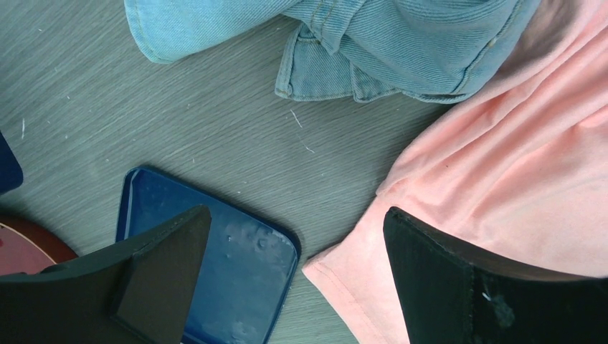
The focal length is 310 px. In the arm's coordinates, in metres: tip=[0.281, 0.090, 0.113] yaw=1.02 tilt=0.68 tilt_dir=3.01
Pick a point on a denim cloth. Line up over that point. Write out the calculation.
Denim cloth: at (372, 49)
Going straight down, the gripper lands at: (336, 166)
Error right in the image ~ 0.029 m
Error up in the image ~ 0.077 m
Image right, in the arm's axes = (cos(yaw), sin(yaw)) = (cos(1.02), sin(1.02)) = (0.523, 0.852)
Image up, in the arm's axes = (-sin(yaw), cos(yaw)) = (-0.852, 0.523)
Move = error right * image right + error up * image up = 0.029 * (0.523, 0.852) + 0.077 * (-0.852, 0.523) = (-0.050, 0.065) m
Target = tip + move = (0.281, 0.090) + (-0.050, 0.065) = (0.231, 0.155) m
Distance to move = sqrt((-0.050)**2 + 0.065**2) = 0.082 m
Already lined up (within 0.02 m)? 0.082 >= 0.02, so no
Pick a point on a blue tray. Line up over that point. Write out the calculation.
Blue tray: at (252, 254)
Going straight down, the gripper lands at: (336, 166)
Error right in the image ~ -0.077 m
Error up in the image ~ -0.089 m
Image right, in the arm's axes = (cos(yaw), sin(yaw)) = (cos(1.02), sin(1.02)) = (0.523, 0.852)
Image up, in the arm's axes = (-sin(yaw), cos(yaw)) = (-0.852, 0.523)
Move = error right * image right + error up * image up = -0.077 * (0.523, 0.852) + (-0.089) * (-0.852, 0.523) = (0.036, -0.112) m
Target = tip + move = (0.281, 0.090) + (0.036, -0.112) = (0.317, -0.022) m
Distance to move = sqrt(0.036**2 + (-0.112)**2) = 0.118 m
Already lined up (within 0.02 m)? 0.118 >= 0.02, so no
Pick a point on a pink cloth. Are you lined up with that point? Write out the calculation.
Pink cloth: at (499, 175)
Going straight down, the gripper lands at: (336, 166)
Error right in the image ~ 0.110 m
Error up in the image ~ 0.004 m
Image right, in the arm's axes = (cos(yaw), sin(yaw)) = (cos(1.02), sin(1.02)) = (0.523, 0.852)
Image up, in the arm's axes = (-sin(yaw), cos(yaw)) = (-0.852, 0.523)
Move = error right * image right + error up * image up = 0.110 * (0.523, 0.852) + 0.004 * (-0.852, 0.523) = (0.054, 0.096) m
Target = tip + move = (0.281, 0.090) + (0.054, 0.096) = (0.335, 0.186) m
Distance to move = sqrt(0.054**2 + 0.096**2) = 0.110 m
Lined up (within 0.02 m)? 0.110 >= 0.02, so no
